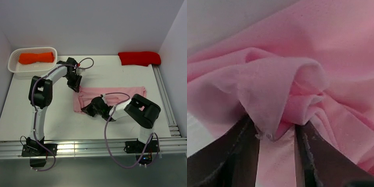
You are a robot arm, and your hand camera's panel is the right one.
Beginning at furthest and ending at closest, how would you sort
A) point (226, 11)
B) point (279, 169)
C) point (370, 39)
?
point (279, 169)
point (370, 39)
point (226, 11)

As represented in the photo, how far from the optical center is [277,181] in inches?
7.76

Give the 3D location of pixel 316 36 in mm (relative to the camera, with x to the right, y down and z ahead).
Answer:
(16, -25, 137)

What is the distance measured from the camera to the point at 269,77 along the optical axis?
5.30 inches

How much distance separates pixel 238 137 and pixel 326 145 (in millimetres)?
30

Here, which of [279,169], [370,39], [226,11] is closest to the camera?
[226,11]

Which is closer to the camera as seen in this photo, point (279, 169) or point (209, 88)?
point (209, 88)

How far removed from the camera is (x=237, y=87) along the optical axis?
0.443 feet

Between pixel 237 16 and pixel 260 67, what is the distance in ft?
0.078

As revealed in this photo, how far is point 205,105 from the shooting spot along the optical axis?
5.54 inches

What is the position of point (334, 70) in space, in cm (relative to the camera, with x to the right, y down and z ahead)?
(2.5, -1.1, 14.8)

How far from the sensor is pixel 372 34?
5.60 inches

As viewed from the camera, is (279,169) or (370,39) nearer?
(370,39)

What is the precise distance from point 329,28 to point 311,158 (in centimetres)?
6.7

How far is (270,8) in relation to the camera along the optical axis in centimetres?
12.6

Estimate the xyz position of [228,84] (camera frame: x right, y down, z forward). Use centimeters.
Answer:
(-2.2, -0.4, 13.5)

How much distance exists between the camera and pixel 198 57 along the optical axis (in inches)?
5.10

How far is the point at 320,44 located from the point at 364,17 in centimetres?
2.3

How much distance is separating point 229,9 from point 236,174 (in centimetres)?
6.2

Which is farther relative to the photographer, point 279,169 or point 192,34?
point 279,169

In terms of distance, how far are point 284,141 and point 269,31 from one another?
0.065 metres

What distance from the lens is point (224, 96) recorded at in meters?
0.140

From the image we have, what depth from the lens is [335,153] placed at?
0.309 ft
